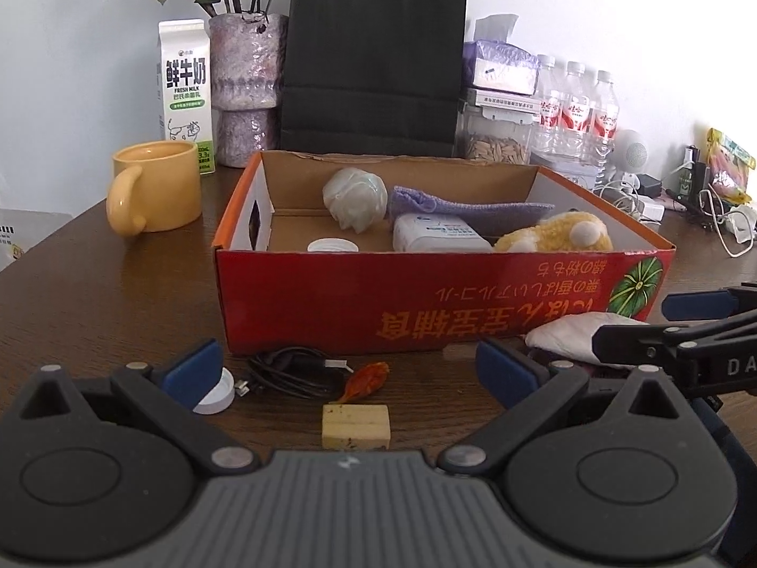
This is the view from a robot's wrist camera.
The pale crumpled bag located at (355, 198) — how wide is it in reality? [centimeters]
5.7 cm.

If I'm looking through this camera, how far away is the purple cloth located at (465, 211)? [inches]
12.7 in.

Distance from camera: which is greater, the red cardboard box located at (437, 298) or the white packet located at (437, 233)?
The white packet.

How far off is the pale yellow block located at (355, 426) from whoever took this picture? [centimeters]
16.8 cm.

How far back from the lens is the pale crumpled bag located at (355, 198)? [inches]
14.3 in.

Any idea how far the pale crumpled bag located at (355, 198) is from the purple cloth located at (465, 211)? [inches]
4.0 in.

